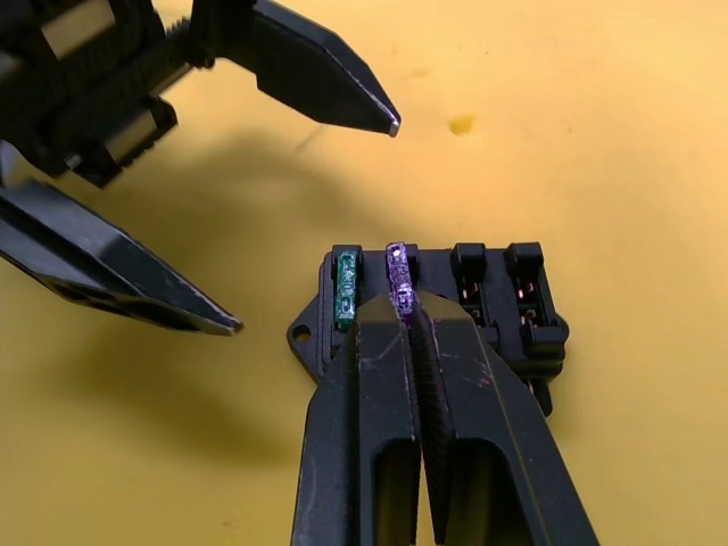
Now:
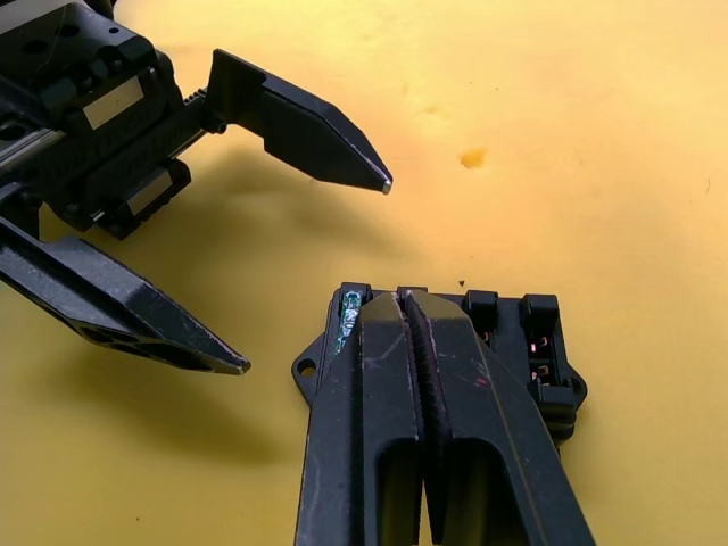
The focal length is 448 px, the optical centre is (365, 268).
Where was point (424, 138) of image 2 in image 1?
[414, 103]
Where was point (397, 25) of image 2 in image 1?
out of view
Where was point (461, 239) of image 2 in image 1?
[450, 206]
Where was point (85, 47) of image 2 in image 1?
out of view
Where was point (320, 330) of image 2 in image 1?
[313, 294]
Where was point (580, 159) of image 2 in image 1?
[567, 127]
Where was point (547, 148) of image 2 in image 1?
[536, 115]
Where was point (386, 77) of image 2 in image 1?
[375, 39]
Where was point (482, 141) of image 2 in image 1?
[472, 107]
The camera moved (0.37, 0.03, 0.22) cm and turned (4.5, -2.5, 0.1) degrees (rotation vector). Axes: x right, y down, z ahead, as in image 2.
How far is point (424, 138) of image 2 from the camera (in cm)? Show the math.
In image 1: (414, 103)
Lens distortion: small
Without the rotation = (414, 103) rotated by (-4.5, 2.5, -0.1) degrees = (432, 141)
Parallax in x = 432 - 424 = 8 px, too small to triangulate
Depth by eye ~ 19.9 cm
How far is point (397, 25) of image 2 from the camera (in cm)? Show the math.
In image 1: out of view, so can't triangulate
Depth by eye ~ 25.0 cm
